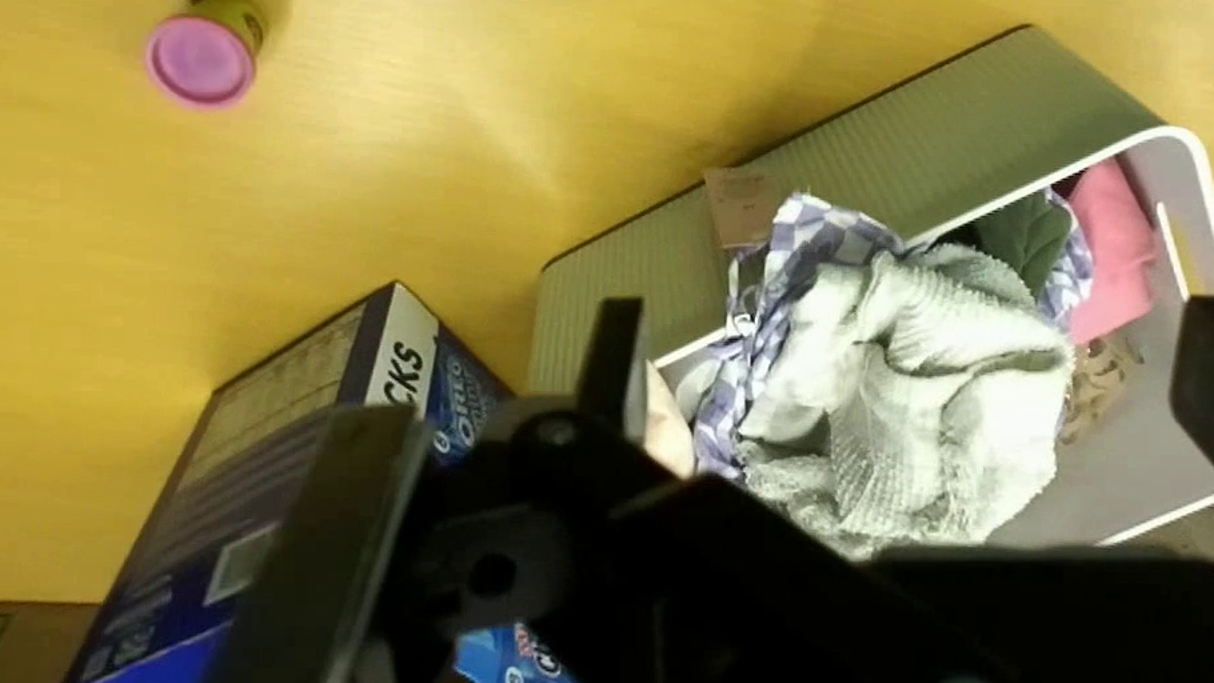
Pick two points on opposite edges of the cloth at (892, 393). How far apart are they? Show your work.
True size ≈ 14.7 cm
Edge pixels: (782, 345), (1054, 465)
Size in pixels = √((1054 - 782)² + (465 - 345)²) = 297 px
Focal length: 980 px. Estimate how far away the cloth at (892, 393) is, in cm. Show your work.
Depth = focal length · true size / size in pixels = 980 · 14.7 / 297 = 48.5 cm
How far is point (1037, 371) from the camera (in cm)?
46.9
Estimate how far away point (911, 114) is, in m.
0.567
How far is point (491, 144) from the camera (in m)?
0.591
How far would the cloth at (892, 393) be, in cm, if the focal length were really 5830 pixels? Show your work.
Depth = focal length · true size / size in pixels = 5830 · 14.7 / 297 = 288.6 cm
